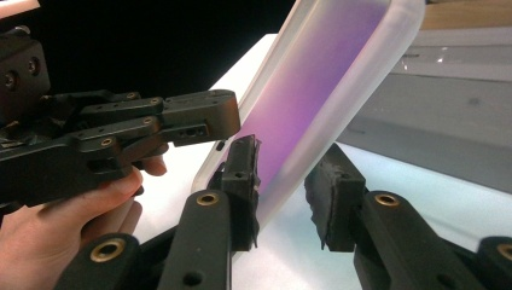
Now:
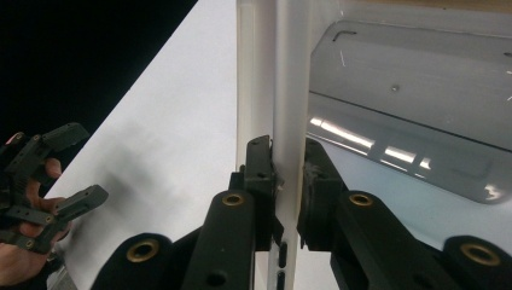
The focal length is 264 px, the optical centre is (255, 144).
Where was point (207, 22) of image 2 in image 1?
[261, 59]
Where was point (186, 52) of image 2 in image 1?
[239, 84]
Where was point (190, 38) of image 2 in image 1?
[244, 72]
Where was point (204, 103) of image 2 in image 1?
hidden
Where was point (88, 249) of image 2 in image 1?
hidden
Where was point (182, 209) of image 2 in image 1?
hidden
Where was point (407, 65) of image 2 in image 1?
[486, 80]
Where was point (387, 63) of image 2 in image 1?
[459, 79]
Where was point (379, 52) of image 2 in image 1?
[448, 70]
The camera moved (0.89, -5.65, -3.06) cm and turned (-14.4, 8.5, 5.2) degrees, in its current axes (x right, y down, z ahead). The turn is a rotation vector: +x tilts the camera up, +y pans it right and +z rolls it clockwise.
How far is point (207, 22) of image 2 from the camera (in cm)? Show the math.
In image 1: (261, 59)
Lens distortion: small
Without the rotation = (261, 59) rotated by (14.4, -8.5, -5.2) degrees = (208, -22)
Parallax in y = -22 - 22 = -44 px
Pixels from centre = -22 - 144 = -166 px
Depth = (focal length × move down - pixels from centre × move ahead) / parallax = (264 × (-5.65) - (-166) × (-3.06)) / (-44) = (-1491.6 - 507.96) / (-44) = -1999.56 / (-44) = 45.4 cm
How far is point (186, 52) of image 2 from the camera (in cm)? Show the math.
In image 1: (239, 84)
Lens distortion: small
Without the rotation = (239, 84) rotated by (14.4, -8.5, -5.2) degrees = (186, 10)
Parallax in y = 10 - 52 = -42 px
Pixels from centre = 10 - 144 = -134 px
Depth = (focal length × move down - pixels from centre × move ahead) / parallax = (264 × (-5.65) - (-134) × (-3.06)) / (-42) = (-1491.6 - 410.04) / (-42) = -1901.64 / (-42) = 45.3 cm
